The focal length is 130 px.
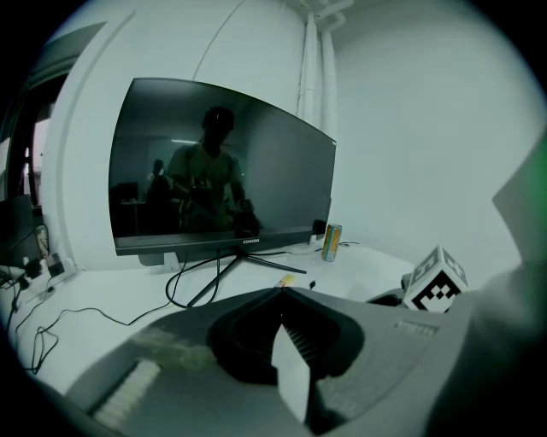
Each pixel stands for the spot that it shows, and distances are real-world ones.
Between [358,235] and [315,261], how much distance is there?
1.469 feet

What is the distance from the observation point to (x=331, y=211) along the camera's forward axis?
0.865 meters

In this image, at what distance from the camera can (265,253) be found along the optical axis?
44.6cm

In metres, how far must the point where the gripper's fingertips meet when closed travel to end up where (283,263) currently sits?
0.328

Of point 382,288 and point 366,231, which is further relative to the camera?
point 366,231

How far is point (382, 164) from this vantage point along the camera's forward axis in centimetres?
56.6

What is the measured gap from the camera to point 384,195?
1.910 feet

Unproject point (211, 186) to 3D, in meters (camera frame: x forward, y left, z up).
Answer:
(0.240, 0.132, 0.069)

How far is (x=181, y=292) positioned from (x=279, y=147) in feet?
1.383

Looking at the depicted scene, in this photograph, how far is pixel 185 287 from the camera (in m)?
0.251

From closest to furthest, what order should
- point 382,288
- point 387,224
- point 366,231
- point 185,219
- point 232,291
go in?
point 185,219, point 232,291, point 382,288, point 387,224, point 366,231

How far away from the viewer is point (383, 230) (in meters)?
0.599

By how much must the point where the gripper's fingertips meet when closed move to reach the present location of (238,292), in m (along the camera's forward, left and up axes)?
(0.166, 0.099, -0.117)

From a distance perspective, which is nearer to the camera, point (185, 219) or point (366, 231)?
point (185, 219)

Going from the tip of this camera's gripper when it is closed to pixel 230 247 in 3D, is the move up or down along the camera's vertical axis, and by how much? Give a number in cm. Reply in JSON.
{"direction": "down", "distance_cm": 3.2}

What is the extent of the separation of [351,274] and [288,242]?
0.911ft

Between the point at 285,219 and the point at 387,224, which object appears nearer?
the point at 285,219

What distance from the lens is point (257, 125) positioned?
0.841 feet

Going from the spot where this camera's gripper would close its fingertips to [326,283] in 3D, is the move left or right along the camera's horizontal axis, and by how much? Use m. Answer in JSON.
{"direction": "right", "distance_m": 0.135}

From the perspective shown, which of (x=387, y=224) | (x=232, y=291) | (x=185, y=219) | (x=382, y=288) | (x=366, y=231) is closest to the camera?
(x=185, y=219)

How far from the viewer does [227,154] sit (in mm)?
241

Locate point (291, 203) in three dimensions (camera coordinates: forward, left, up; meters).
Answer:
(0.366, -0.044, 0.049)

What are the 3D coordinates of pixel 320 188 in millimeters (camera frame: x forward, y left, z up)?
(420, -151, 111)

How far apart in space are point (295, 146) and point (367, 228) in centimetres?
65.0

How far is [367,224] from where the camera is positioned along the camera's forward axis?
2.197 feet

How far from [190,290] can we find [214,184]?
0.815 ft

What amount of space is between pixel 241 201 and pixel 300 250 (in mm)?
356
